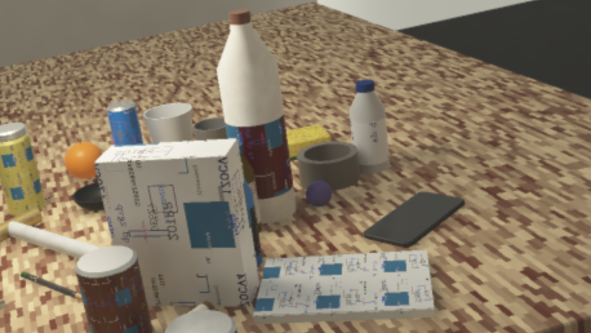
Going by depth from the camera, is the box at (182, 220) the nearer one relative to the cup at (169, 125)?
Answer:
yes
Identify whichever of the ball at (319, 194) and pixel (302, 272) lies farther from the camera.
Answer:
ball at (319, 194)
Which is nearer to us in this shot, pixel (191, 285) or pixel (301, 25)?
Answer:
pixel (191, 285)
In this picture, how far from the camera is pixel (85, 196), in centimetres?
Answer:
141
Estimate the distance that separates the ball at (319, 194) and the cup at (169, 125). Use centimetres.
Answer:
37
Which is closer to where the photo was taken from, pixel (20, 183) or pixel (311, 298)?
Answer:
pixel (311, 298)
